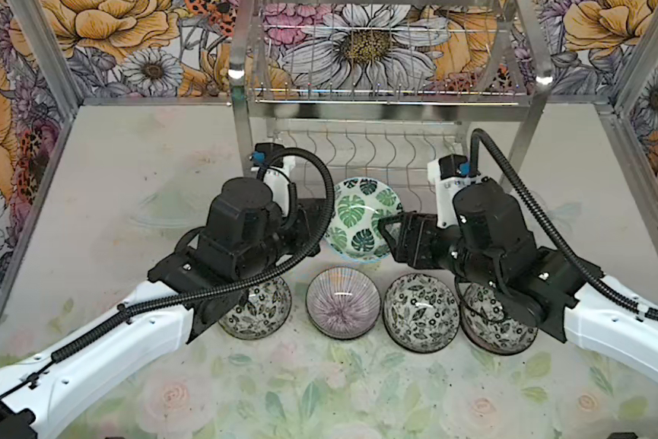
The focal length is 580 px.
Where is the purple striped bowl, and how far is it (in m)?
(342, 303), 0.913 m
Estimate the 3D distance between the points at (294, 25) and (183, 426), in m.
0.719
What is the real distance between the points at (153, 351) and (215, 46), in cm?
74.3
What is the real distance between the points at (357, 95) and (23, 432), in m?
0.961
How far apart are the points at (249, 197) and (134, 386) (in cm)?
42.6
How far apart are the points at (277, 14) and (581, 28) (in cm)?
60.4
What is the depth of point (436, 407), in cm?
83.9
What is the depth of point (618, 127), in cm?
123.8
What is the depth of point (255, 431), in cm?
81.5
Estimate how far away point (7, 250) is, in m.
1.022
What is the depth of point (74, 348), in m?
0.487
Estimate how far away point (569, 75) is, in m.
1.243
